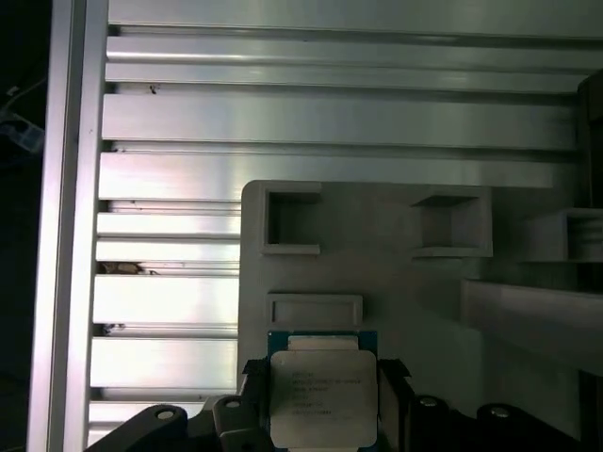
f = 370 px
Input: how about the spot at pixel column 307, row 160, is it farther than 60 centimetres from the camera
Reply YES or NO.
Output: NO
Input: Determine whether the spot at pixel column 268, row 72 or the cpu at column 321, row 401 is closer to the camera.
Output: the cpu at column 321, row 401
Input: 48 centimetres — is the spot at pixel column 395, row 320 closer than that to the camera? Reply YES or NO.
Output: YES
